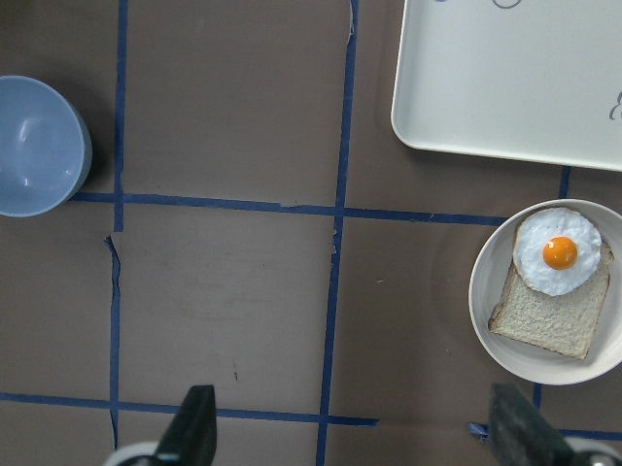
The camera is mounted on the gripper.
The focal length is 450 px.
To be level with the bread, the gripper must still advance 317 millimeters.
Depth-wise, along the approach, the plate at (536, 364) lies in front of the fingers by 319 millimeters.
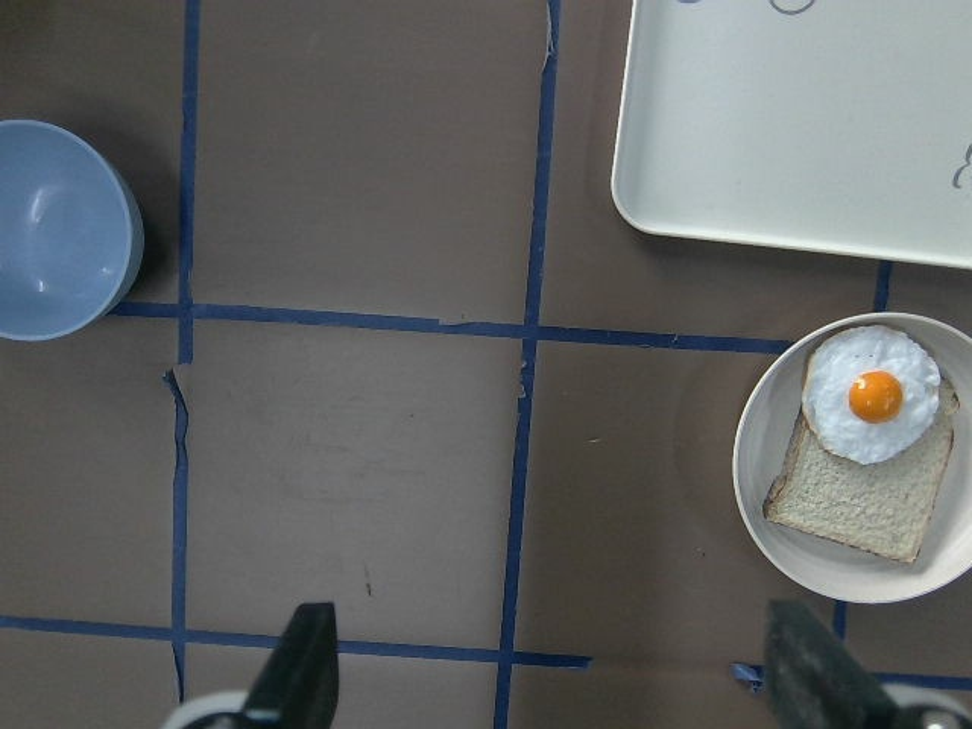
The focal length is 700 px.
To be level with the plate at (836, 570), the gripper must still advance 319 millimeters.
Depth-wise, along the approach, the bread lies in front of the fingers by 317 millimeters.
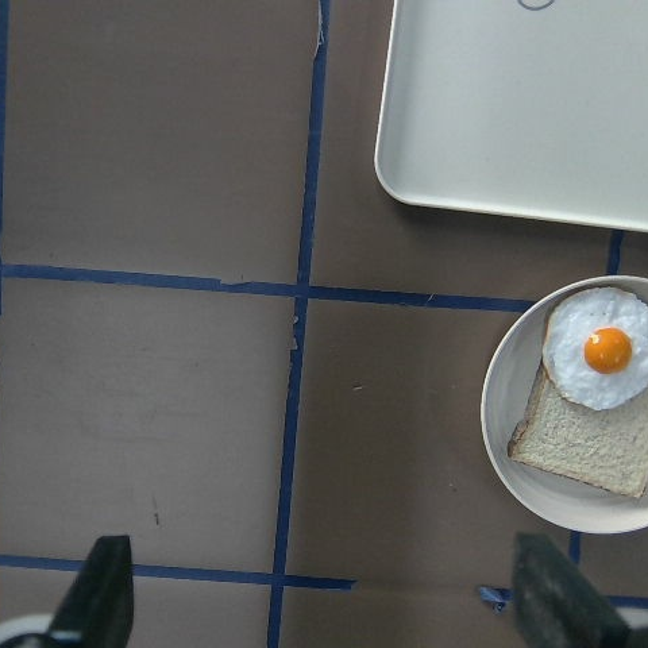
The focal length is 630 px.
To be level with the bread, the gripper must still advance 318 millimeters.
Depth-wise, along the approach, the plate at (566, 502) lies in front of the fingers by 320 millimeters.
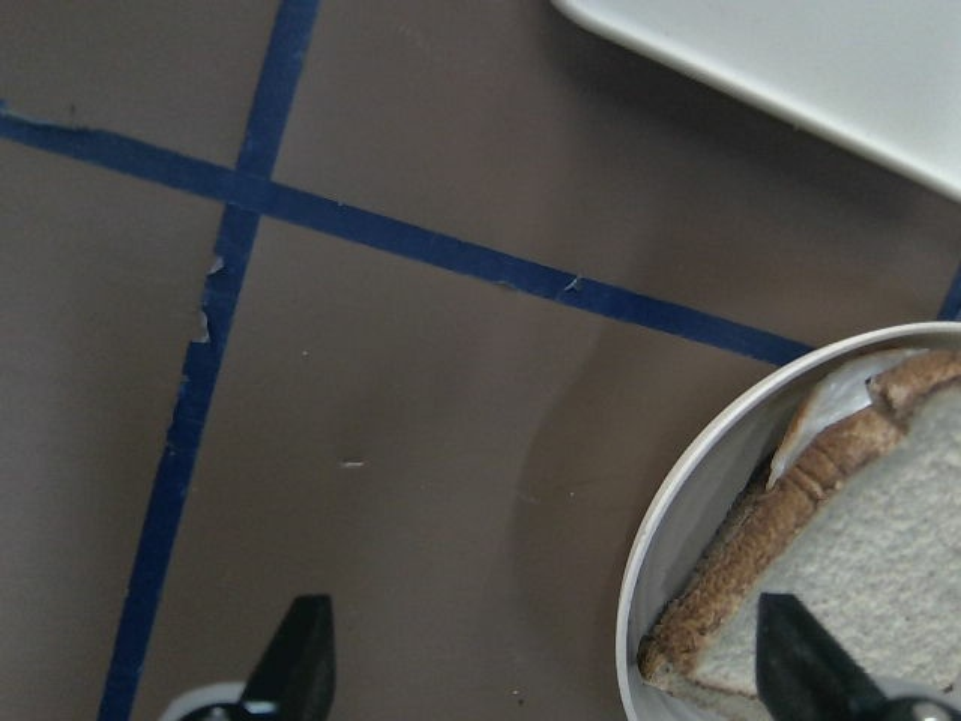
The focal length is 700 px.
To be level with the bread, the gripper must still advance 51 millimeters.
